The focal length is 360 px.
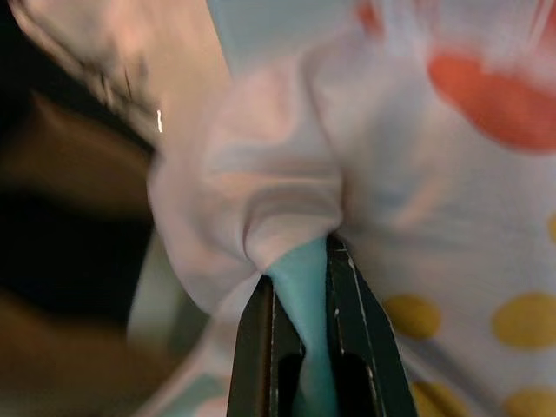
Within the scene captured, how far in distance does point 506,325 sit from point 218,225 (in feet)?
0.247

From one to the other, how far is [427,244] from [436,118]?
0.109 ft

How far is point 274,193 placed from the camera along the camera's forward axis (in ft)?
0.286

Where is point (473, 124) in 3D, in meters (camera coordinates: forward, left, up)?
(0.091, -0.050, 0.022)

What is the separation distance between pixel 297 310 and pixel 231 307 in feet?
0.124

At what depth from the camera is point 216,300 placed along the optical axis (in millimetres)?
107

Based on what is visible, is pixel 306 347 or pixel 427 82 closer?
pixel 306 347

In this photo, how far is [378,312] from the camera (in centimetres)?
6.9

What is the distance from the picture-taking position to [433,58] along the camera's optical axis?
3.80 inches

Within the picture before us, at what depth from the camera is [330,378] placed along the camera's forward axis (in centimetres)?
6.4

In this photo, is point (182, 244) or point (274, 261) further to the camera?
point (182, 244)

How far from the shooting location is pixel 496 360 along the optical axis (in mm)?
82

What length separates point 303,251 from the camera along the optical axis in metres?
0.075

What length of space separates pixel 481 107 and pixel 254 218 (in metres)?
0.065

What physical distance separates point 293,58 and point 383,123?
0.033 m

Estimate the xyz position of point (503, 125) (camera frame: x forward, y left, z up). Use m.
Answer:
(0.089, -0.056, 0.021)

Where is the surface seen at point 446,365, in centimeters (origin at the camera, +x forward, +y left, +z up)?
(8.3, -3.9, -3.7)

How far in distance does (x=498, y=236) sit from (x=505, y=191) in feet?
0.038

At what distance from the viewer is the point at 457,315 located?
0.085 metres

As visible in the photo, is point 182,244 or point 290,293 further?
point 182,244

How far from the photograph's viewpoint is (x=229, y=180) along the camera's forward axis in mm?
97
